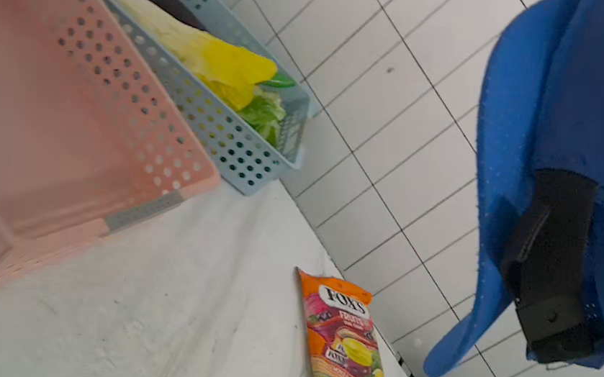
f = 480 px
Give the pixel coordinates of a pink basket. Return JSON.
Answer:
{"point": [109, 188]}
